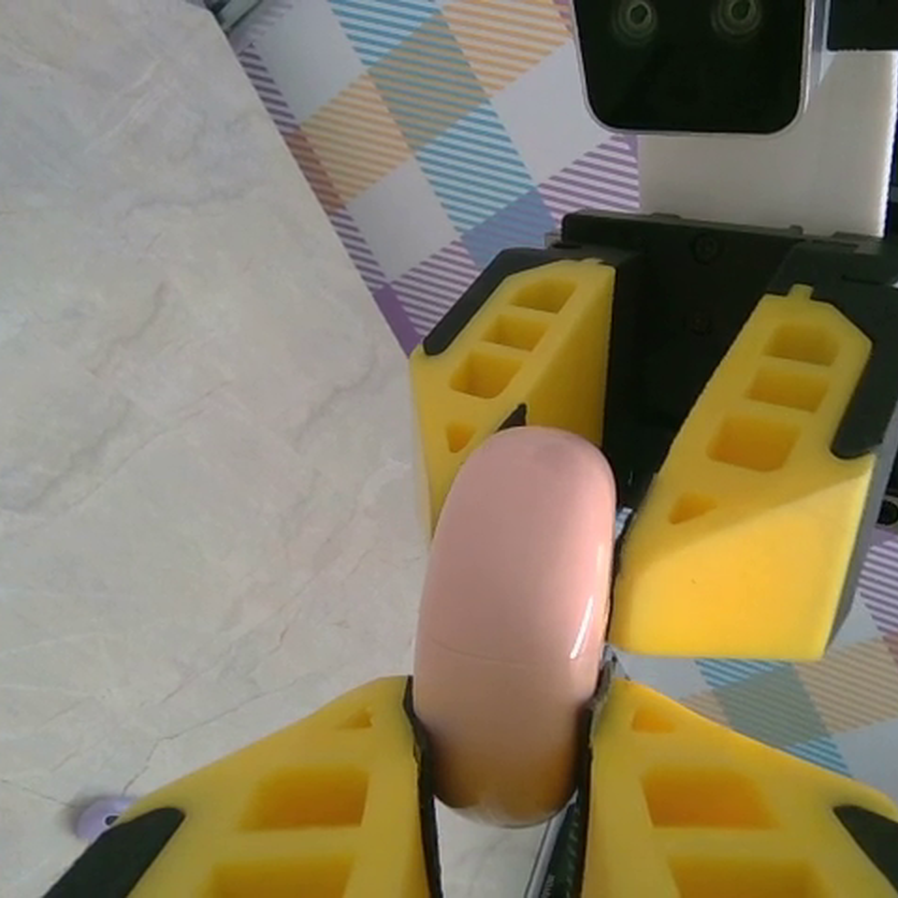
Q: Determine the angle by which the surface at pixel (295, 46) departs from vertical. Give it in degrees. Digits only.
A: 1
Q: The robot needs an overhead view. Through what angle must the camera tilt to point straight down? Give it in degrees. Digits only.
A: 63
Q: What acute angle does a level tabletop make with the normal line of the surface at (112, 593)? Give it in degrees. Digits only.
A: 90
